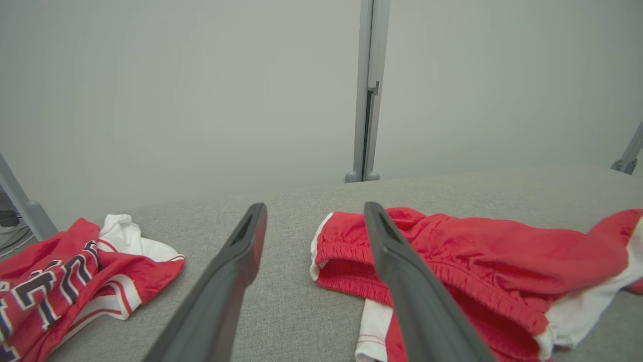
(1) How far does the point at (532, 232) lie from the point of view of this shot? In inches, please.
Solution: approximately 10.4in
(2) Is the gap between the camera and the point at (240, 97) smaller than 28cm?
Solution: no
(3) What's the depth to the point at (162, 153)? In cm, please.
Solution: approximately 66.7cm
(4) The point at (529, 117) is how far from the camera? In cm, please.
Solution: approximately 74.6cm
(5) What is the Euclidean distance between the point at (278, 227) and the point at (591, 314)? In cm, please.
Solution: approximately 32.6cm
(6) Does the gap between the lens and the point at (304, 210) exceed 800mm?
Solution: no
